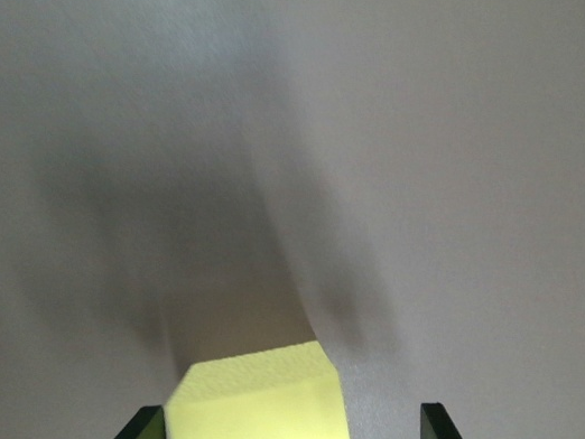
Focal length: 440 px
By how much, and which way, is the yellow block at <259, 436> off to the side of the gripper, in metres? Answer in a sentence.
Lining my fingers up with the yellow block at <259, 436> takes a sideways move of 0.012 m left.

